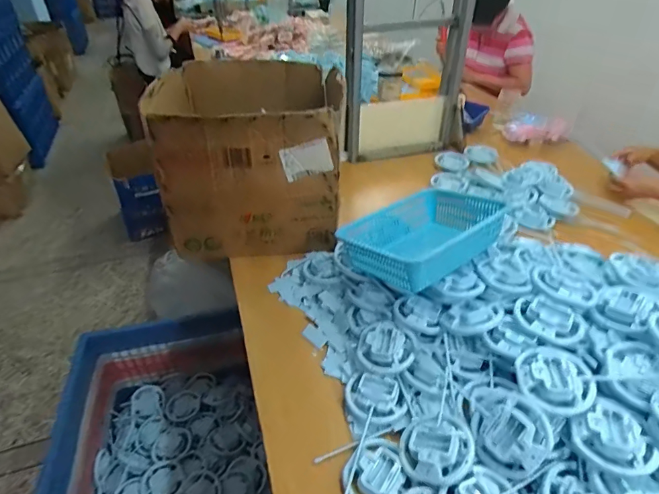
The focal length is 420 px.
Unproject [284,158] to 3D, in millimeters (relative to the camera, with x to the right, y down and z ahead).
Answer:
(-95, -188, 882)

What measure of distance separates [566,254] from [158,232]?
2.17 m

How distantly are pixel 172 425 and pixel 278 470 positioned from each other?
742mm

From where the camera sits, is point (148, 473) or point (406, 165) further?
point (406, 165)

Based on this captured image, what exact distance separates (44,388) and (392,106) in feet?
5.73

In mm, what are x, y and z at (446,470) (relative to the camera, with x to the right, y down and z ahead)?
(162, 310, 579)

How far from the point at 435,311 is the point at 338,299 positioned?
198 mm

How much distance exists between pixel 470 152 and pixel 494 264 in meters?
0.82

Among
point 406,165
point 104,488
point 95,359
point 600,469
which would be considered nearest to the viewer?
point 600,469

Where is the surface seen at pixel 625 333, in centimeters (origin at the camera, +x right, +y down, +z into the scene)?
(46.9, 13.7, 66.4)

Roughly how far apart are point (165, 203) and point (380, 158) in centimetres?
81.2

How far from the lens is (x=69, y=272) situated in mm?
2116

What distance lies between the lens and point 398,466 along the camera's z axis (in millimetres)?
595

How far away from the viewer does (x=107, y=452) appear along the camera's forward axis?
47.46 inches

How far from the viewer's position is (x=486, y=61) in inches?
86.57

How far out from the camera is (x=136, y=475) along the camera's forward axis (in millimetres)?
1084

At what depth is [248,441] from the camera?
118.8 cm

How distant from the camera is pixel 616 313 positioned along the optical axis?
2.233 ft

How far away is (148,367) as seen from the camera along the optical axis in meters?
1.40

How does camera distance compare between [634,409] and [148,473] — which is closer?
[634,409]

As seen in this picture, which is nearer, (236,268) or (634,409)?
(634,409)

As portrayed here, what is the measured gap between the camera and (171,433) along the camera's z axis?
3.923 feet

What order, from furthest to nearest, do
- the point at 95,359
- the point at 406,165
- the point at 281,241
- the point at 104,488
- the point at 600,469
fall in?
the point at 406,165 > the point at 95,359 > the point at 104,488 > the point at 281,241 > the point at 600,469
